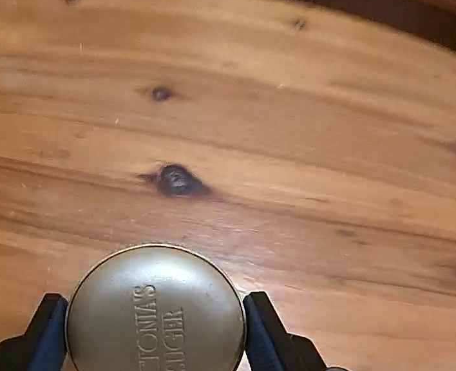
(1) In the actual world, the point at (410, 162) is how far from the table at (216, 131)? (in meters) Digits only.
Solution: 0.151
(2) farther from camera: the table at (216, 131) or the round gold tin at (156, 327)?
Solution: table
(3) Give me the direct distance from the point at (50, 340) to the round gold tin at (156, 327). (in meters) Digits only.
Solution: 0.026
